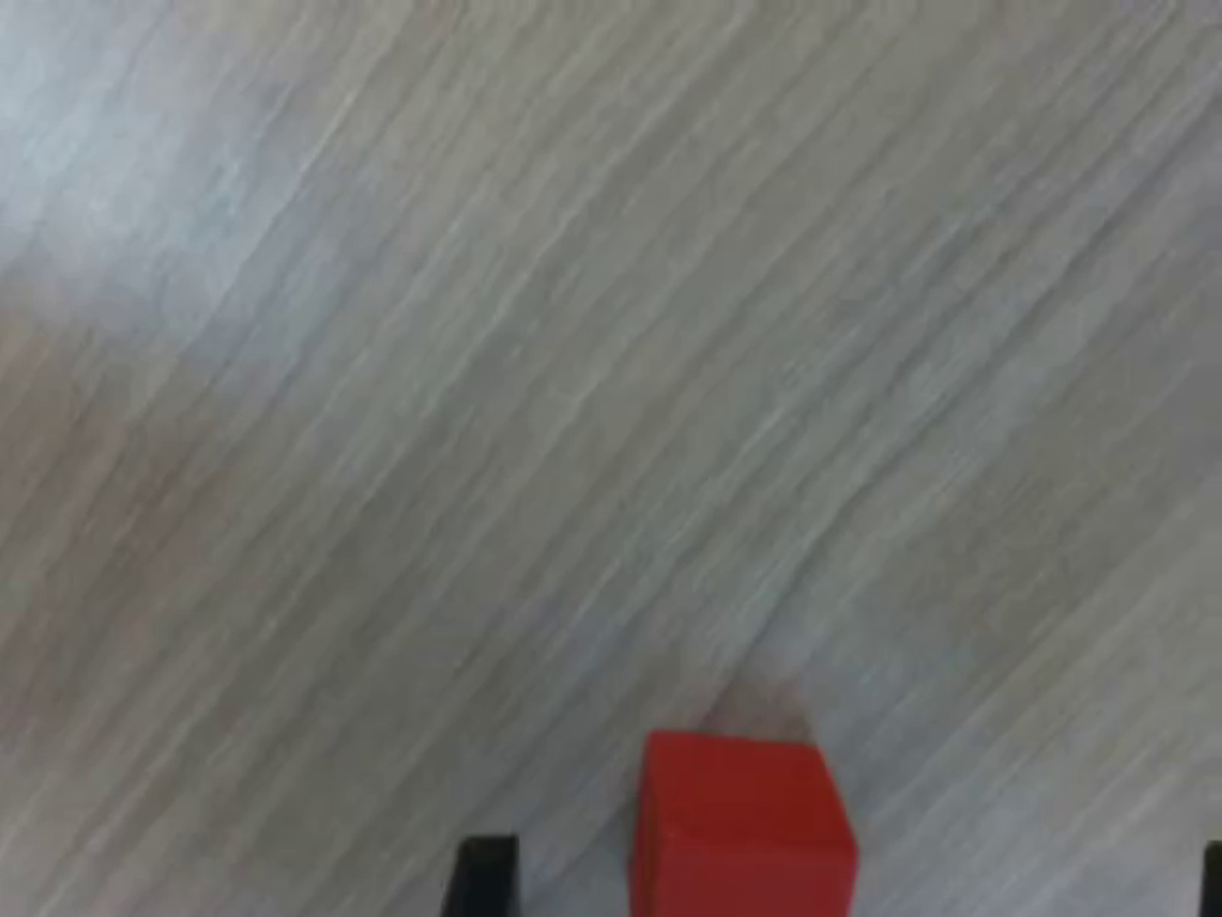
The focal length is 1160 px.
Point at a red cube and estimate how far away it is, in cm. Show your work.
Location: (745, 835)
Endpoints: (638, 824), (848, 824)
Span in the image = 848 - 638 = 210 px
True span ≈ 2.8 cm
Depth = focal length · true span / span in the image = 1160 · 2.8 / 210 = 15.5 cm
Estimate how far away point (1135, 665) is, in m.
0.17
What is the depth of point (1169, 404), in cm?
15.6
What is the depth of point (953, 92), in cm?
14.4
